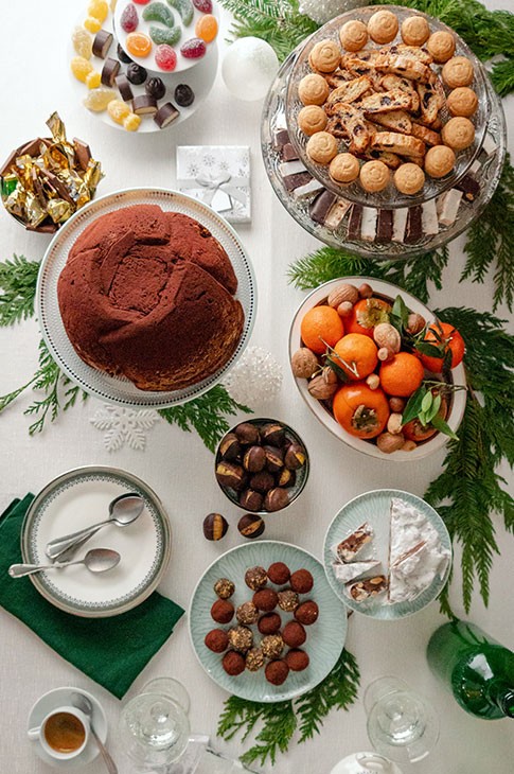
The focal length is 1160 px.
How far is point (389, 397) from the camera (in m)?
1.575
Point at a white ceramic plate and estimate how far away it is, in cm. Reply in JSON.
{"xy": [53, 313], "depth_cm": 147.0}
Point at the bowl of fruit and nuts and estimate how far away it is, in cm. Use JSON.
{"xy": [378, 368], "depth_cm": 157.2}
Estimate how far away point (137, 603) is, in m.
1.607
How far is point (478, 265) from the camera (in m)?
1.671
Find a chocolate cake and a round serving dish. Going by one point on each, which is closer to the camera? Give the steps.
Chocolate cake: at (151, 298), depth ≈ 136.4 cm
Round serving dish: at (339, 228), depth ≈ 150.4 cm
Depths: 136.4 < 150.4
Closer: chocolate cake
